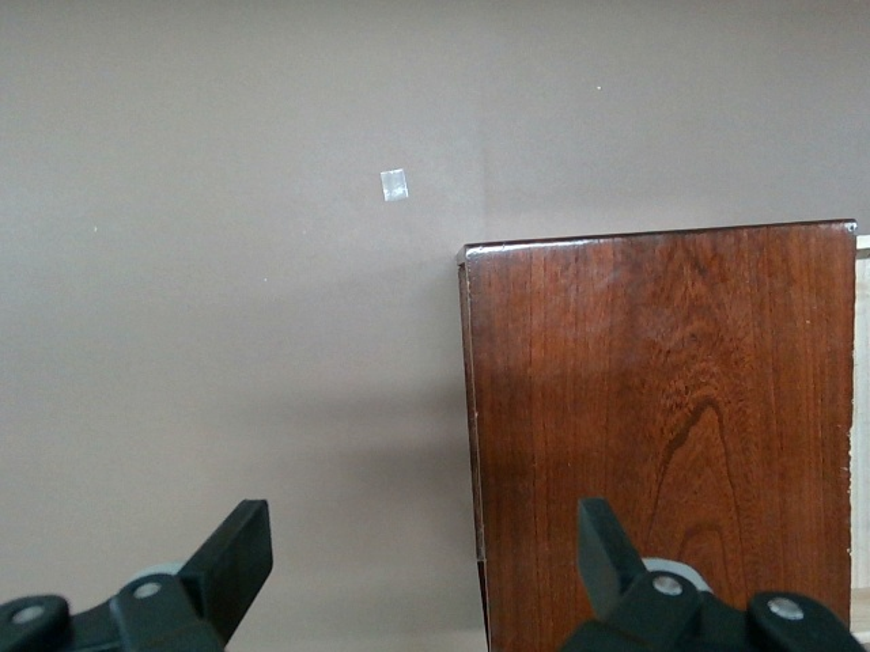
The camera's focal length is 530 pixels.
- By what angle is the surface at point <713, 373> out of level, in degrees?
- around 0°
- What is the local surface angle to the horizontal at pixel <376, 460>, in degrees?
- around 0°
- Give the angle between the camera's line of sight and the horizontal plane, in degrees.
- around 84°
